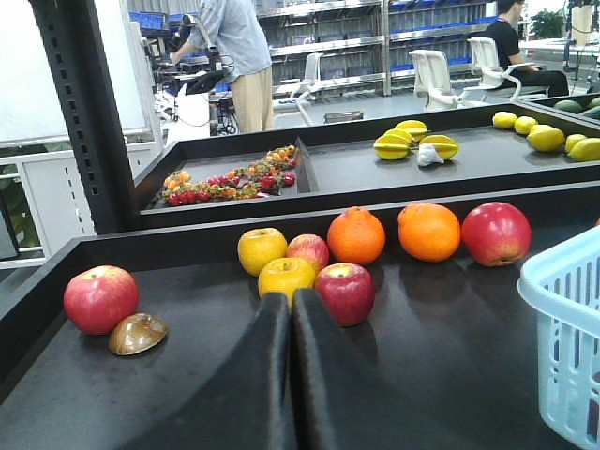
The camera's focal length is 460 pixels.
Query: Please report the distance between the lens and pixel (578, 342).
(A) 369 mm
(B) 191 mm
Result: (A)
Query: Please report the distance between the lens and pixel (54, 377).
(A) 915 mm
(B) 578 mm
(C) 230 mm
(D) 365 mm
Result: (B)
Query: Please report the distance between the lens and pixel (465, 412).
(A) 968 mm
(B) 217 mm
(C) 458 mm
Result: (C)
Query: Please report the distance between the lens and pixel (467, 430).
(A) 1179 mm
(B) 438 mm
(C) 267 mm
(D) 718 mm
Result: (B)
